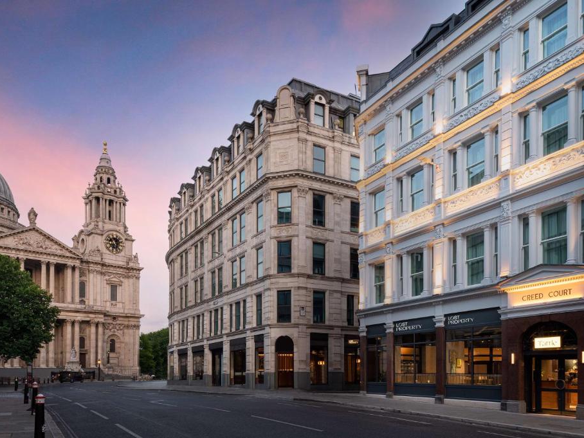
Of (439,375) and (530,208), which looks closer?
(530,208)

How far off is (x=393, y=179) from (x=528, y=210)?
34.4 ft

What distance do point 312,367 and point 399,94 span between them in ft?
70.2

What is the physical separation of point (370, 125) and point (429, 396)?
633 inches

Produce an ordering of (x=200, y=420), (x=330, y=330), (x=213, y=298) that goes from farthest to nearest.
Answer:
(x=213, y=298)
(x=330, y=330)
(x=200, y=420)

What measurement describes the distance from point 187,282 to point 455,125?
141 ft

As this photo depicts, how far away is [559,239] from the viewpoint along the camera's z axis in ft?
70.9

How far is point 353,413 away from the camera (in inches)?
868

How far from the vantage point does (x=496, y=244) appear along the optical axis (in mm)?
24774

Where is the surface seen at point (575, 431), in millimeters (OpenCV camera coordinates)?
(7608, 5701, 15850)

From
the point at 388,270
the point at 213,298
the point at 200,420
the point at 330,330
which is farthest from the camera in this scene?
the point at 213,298

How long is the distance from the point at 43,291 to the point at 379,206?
4834 cm

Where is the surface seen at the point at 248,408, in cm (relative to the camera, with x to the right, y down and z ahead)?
(-180, 784, 2425)

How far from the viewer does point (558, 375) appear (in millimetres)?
21096

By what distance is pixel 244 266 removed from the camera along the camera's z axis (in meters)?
49.4

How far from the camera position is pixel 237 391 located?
136ft

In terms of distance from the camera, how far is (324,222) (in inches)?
1799

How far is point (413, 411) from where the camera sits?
73.5ft

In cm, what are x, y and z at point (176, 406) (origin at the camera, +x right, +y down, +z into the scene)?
(-510, 829, 2589)

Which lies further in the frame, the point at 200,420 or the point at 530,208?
the point at 530,208

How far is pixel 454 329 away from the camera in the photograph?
26.7 meters

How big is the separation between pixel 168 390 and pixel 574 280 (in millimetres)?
36120
